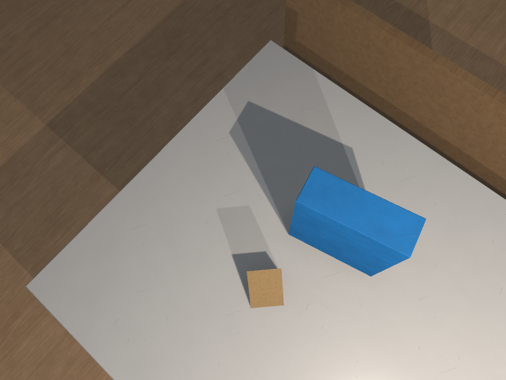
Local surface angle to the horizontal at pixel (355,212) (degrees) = 0°
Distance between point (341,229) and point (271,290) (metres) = 0.213 m
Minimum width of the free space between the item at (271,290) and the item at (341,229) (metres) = 0.073 m
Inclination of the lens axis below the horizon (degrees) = 71°
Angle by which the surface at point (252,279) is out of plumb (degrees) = 44°
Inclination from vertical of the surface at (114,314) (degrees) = 90°
